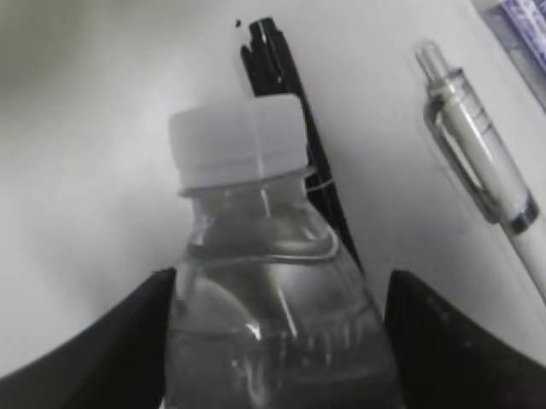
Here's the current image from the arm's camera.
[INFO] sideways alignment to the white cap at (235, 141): Left by 1.2 cm
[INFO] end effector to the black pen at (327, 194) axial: 2.1 cm
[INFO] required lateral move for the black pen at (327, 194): Right
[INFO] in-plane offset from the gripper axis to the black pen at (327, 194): Right by 1.4 cm / up by 2.8 cm
